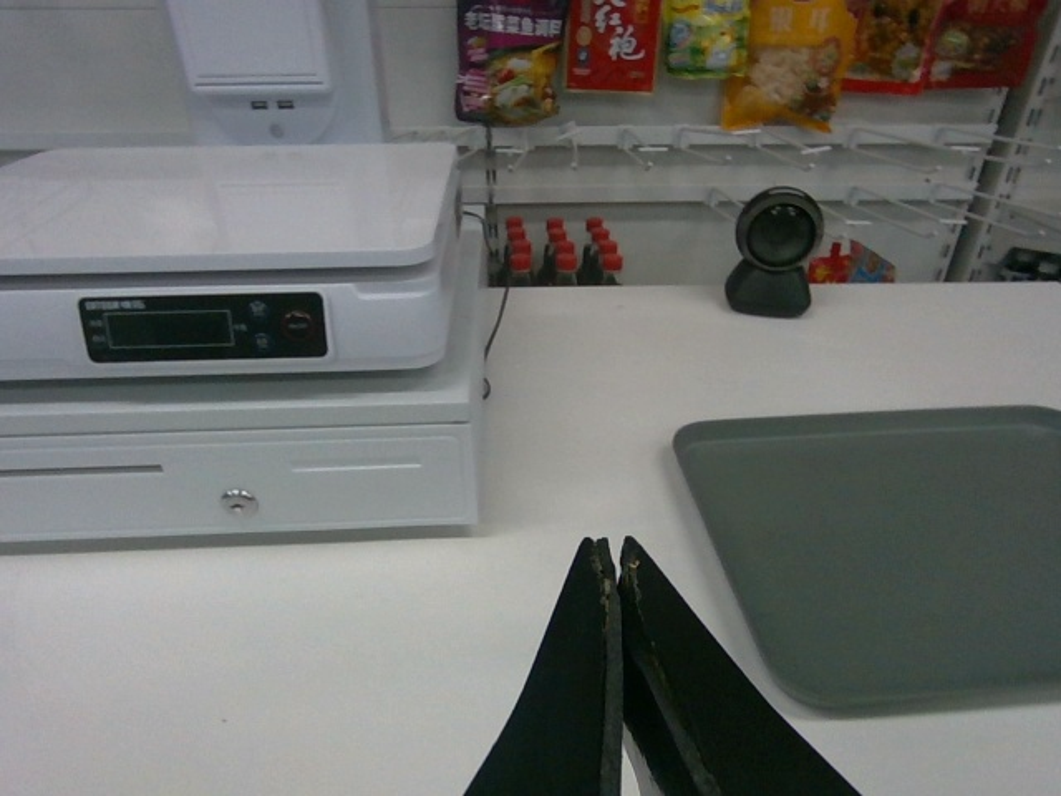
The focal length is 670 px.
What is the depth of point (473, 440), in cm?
40.2
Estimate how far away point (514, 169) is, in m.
1.138
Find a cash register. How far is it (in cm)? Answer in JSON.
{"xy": [234, 315], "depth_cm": 35.5}
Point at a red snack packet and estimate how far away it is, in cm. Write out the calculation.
Location: (610, 43)
Edge pixels: (567, 46), (657, 46)
Apparent span = 657 - 567 = 90 px
True span ≈ 13.7 cm
Depth = focal length * true span / apparent span = 670 * 13.7 / 90 = 102.0 cm
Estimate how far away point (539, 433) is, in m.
0.547
